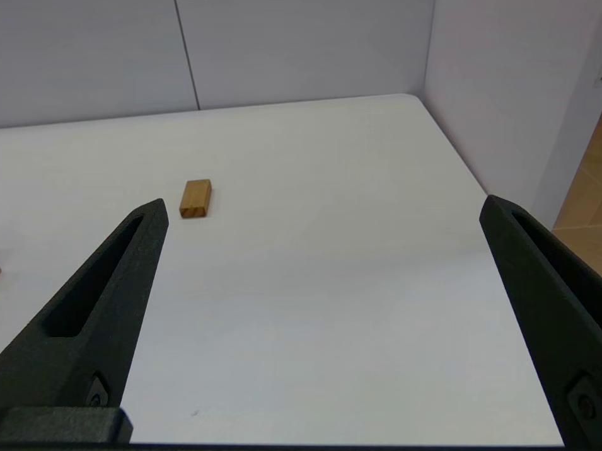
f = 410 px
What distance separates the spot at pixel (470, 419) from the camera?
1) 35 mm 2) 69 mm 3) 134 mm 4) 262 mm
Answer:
4) 262 mm
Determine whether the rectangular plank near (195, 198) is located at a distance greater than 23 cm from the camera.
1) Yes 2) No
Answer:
1) Yes
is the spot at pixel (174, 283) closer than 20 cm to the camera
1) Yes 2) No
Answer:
2) No
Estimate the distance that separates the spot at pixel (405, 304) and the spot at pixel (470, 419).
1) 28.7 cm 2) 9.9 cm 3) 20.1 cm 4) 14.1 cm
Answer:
2) 9.9 cm
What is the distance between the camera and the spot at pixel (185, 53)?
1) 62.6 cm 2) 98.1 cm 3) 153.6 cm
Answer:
1) 62.6 cm
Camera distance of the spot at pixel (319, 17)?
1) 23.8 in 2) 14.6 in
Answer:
1) 23.8 in
